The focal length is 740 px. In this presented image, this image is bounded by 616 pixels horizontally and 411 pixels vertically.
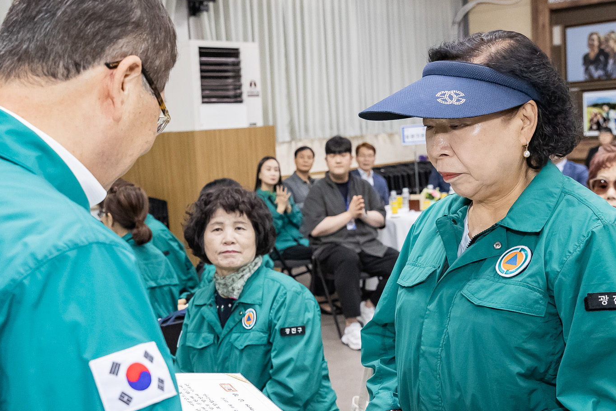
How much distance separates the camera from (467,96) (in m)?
1.33

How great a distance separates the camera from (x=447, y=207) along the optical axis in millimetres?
1571

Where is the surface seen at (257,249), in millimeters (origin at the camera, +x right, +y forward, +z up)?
(-175, 2501, -148)

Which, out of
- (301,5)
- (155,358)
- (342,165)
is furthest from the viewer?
(301,5)

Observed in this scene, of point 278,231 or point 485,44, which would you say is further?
point 278,231

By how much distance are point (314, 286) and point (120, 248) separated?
18.0ft

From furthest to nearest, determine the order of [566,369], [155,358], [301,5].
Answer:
[301,5]
[566,369]
[155,358]

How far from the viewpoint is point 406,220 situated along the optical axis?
20.6 ft

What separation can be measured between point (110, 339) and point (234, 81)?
6509mm

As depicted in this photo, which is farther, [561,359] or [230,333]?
[230,333]

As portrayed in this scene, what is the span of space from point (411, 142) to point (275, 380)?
15.7 ft

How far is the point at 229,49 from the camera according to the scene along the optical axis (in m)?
6.99

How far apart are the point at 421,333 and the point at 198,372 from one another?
117 cm

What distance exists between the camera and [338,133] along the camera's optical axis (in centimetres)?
872

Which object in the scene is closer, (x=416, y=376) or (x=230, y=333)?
(x=416, y=376)

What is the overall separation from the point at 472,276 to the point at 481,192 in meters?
0.16

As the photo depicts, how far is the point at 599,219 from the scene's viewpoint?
1.29 meters

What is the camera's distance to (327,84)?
28.3 ft

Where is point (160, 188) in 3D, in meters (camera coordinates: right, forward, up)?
(-1.37, 6.76, 0.16)

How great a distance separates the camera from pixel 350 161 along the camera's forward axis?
5872 mm

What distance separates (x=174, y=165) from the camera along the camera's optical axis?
663cm

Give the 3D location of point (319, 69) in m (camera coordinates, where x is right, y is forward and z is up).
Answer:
(0.11, 8.50, 1.54)

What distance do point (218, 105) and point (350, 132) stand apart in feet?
8.18
